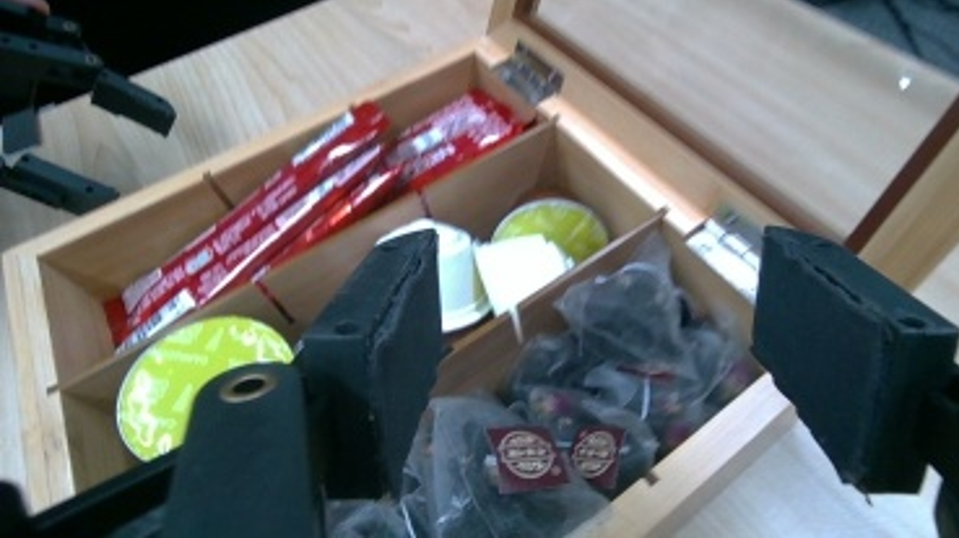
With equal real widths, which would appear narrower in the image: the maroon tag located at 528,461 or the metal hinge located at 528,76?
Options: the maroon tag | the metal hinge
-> the metal hinge
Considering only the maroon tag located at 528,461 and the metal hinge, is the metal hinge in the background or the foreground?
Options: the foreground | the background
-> the background
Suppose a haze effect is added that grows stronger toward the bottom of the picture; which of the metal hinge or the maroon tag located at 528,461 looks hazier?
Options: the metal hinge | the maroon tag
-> the maroon tag
